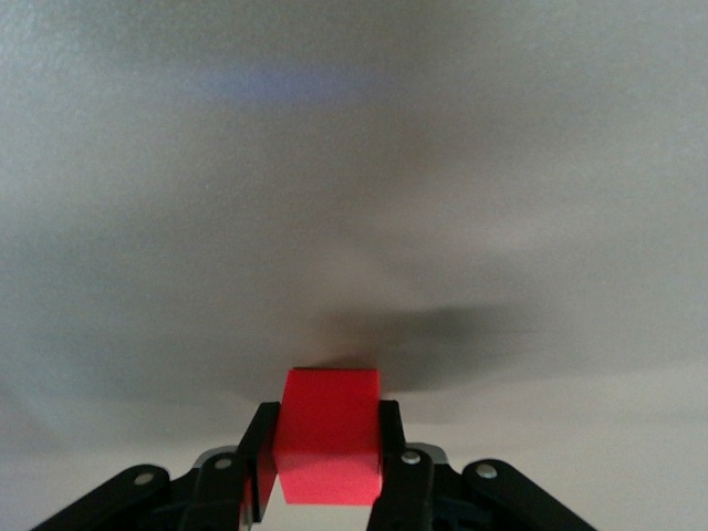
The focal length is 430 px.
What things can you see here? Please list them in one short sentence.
I can see a red block, a black gripper with metal screws, and a plain greyish surface.
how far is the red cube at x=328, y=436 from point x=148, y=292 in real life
The distance is about 0.080 metres.
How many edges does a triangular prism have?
A triangular prism has nine edges.
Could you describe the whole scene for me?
A black two-fingered gripper reaches in from the bottom edge with a bright red block between its fingers. Behind it is a plain, pale greyish surface with soft shadows and a faint bluish patch near the top. Nothing else stands out in the scene.
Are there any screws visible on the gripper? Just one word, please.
Yes
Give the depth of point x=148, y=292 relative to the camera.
Roughly 0.151 metres.
